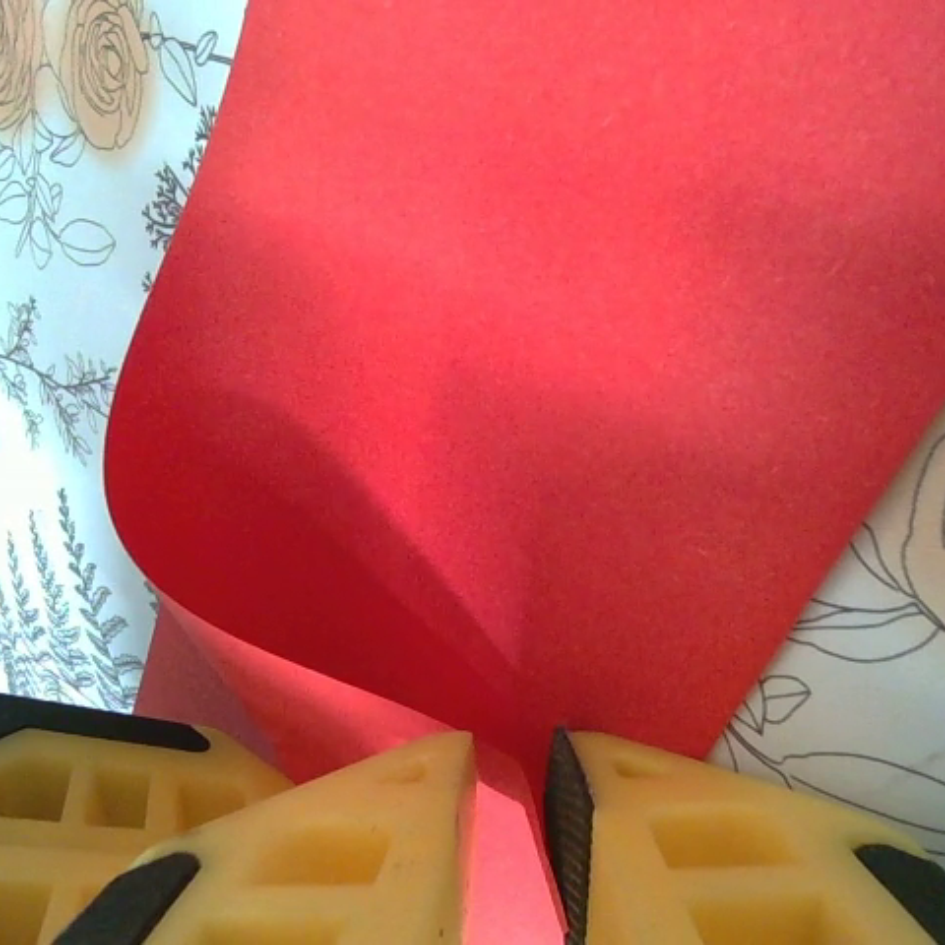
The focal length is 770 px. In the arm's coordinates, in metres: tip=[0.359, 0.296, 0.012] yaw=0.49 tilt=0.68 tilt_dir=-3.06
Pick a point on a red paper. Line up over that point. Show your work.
Red paper: pixel (560, 314)
Going straight down, the gripper lands at: (525, 764)
Gap right in the image ≈ 0.005 m
Gap up in the image ≈ 0.054 m
Image right, in the arm's axes = (cos(yaw), sin(yaw)) = (cos(0.49), sin(0.49)) = (0.882, 0.471)
Image up, in the arm's axes = (-sin(yaw), cos(yaw)) = (-0.471, 0.882)
Move = gap right · image right + gap up · image up = 0.005 · (0.882, 0.471) + 0.054 · (-0.471, 0.882) = (-0.021, 0.050) m
Goal = tip + move = (0.359, 0.296) + (-0.021, 0.050) = (0.338, 0.346) m
Distance to move = √((-0.021)² + 0.050²) = 0.054 m
Lined up to begin with (within 0.02 m)? 0.054 ≥ 0.02, so no
